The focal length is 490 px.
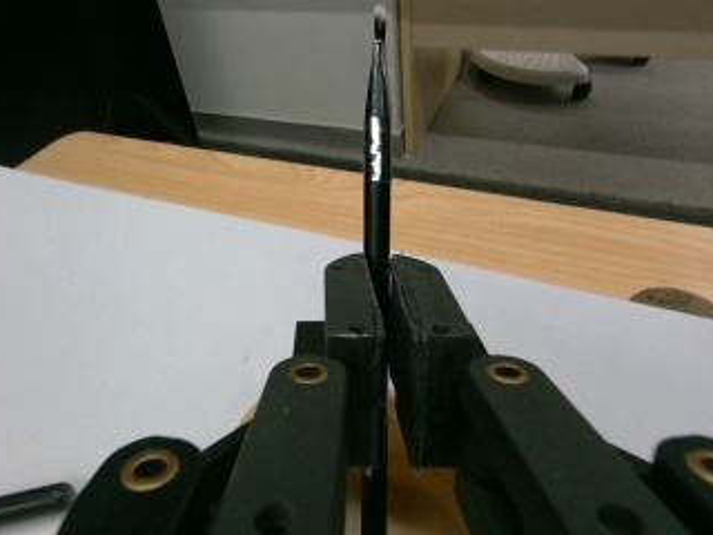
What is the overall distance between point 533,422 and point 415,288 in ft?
0.12

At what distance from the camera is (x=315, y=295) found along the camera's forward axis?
270mm

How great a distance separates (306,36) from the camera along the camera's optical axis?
1.32m

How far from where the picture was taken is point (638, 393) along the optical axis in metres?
0.21

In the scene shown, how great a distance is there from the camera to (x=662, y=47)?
110.2cm

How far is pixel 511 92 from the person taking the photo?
1.75 metres

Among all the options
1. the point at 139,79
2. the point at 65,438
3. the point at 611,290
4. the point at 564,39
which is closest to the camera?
the point at 65,438

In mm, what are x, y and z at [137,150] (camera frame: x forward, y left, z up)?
(447, 208, 111)

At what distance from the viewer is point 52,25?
109.3 cm

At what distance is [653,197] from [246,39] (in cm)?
120.0

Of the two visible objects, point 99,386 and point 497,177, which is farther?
point 497,177

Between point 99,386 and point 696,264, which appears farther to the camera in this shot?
point 696,264

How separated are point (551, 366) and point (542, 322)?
26mm

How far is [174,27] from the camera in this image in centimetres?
144.9

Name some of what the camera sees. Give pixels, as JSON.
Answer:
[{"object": "thin black brush", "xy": [377, 134]}]

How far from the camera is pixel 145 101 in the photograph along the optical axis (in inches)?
53.89

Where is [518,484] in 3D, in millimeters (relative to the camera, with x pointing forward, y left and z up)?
(56, -18, -25)

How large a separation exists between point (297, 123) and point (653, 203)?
1.04 metres
